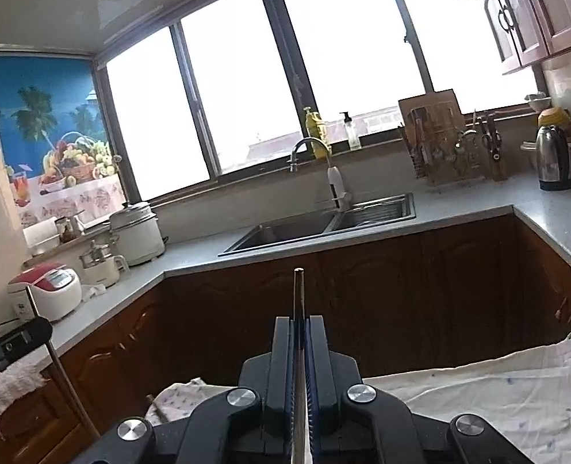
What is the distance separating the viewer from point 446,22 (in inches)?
58.54

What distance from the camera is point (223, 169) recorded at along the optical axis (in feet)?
6.97

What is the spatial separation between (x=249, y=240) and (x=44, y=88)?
160.2cm

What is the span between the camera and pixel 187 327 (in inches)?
61.43

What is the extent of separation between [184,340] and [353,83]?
5.100ft

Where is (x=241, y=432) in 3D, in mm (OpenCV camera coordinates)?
(-10, 46, 71)

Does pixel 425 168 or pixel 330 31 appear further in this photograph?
pixel 330 31

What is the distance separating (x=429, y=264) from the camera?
1.16m

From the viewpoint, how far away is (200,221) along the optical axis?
6.952 ft

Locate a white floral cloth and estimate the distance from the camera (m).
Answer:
[545, 421], 0.312 m

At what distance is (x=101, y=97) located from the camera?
84.41 inches

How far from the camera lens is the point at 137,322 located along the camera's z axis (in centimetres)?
131.4

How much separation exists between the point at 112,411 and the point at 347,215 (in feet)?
4.13

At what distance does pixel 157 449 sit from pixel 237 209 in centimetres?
197.0

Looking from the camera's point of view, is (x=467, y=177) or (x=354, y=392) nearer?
(x=354, y=392)

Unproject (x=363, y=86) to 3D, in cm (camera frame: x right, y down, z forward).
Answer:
(41.2, -77.3, 173.9)

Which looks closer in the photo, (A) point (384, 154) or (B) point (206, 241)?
(A) point (384, 154)

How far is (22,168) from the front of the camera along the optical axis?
1.52 metres
